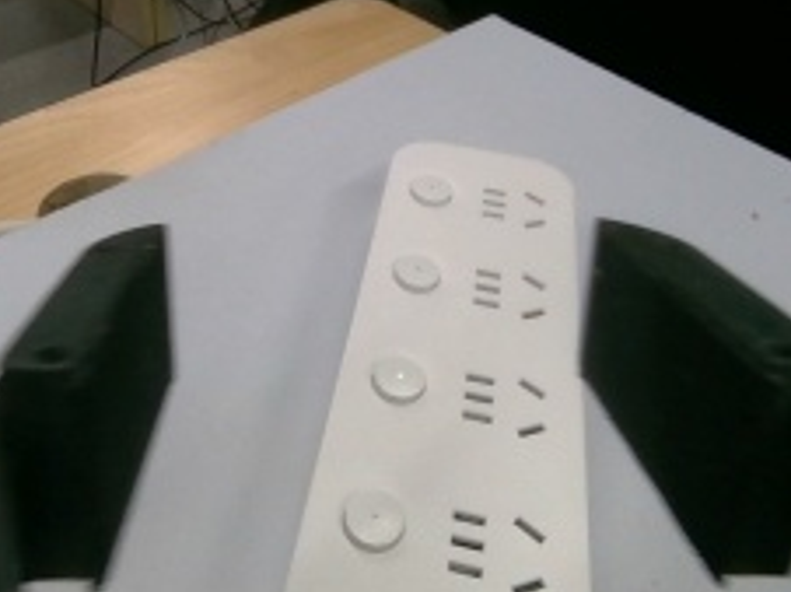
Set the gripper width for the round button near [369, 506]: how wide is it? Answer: 1.4 cm
